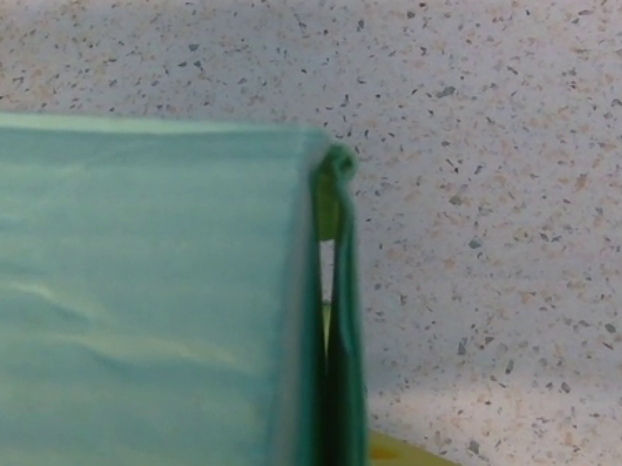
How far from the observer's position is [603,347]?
17.1cm

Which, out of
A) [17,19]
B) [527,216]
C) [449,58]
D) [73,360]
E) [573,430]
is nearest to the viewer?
[73,360]

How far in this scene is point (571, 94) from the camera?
7.83 inches

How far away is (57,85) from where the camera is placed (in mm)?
242

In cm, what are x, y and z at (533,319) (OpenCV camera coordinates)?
(7.4, 2.9, 17.8)

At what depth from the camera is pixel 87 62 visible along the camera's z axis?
243 millimetres

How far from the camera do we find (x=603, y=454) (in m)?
0.162

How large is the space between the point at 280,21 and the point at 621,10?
133mm

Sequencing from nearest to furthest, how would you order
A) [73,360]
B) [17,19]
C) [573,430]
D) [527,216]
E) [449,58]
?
[73,360]
[573,430]
[527,216]
[449,58]
[17,19]

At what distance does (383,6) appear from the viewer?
0.224 meters

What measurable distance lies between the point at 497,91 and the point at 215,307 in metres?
0.134

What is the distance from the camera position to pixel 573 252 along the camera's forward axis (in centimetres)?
18.2

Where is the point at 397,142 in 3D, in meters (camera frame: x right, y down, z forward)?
(0.033, -0.034, 0.205)

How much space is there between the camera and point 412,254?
191 mm

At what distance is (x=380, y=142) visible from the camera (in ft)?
0.677

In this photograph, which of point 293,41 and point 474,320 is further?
point 293,41

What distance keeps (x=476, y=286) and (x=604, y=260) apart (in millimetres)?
43

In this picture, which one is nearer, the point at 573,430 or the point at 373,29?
the point at 573,430

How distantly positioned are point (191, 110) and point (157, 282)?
0.324 feet

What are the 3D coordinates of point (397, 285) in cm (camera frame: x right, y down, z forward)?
(3.0, 1.8, 18.9)

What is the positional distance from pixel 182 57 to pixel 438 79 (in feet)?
0.356

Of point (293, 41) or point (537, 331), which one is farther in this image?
point (293, 41)
